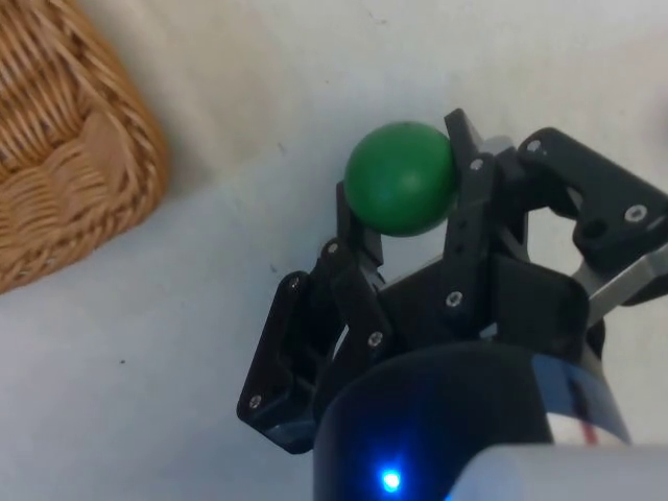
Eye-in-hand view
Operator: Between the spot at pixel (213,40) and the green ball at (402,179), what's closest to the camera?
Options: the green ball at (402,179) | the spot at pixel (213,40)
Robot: the green ball at (402,179)
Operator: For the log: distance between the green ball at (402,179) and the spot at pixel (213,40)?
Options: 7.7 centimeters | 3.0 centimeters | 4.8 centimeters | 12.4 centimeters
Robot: 12.4 centimeters
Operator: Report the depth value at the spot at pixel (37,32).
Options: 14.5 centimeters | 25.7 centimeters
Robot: 25.7 centimeters
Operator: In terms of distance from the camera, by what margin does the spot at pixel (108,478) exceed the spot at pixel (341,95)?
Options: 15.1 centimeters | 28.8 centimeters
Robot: 15.1 centimeters
